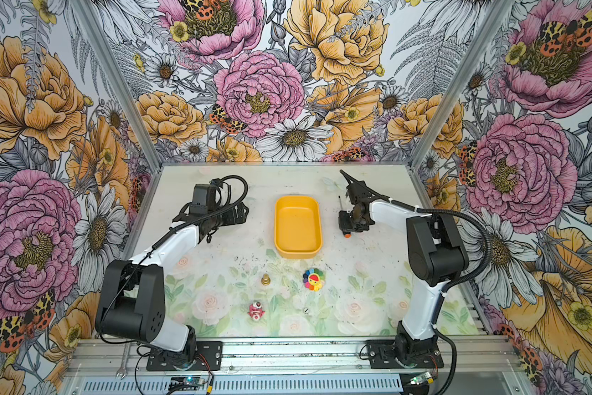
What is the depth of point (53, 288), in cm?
69.3
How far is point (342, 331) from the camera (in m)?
0.798
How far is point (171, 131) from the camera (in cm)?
114.1
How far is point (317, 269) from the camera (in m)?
0.901
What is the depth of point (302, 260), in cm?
94.3
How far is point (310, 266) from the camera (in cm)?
93.0
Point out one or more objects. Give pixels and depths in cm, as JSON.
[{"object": "multicolour round toy", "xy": [313, 279], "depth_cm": 88.5}, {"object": "pink white small toy", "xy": [255, 311], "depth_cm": 78.8}]
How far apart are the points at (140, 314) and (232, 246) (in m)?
0.538
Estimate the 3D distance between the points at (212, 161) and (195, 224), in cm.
68.5
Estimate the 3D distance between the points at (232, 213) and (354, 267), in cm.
46.0
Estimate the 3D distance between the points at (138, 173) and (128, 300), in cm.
78.7
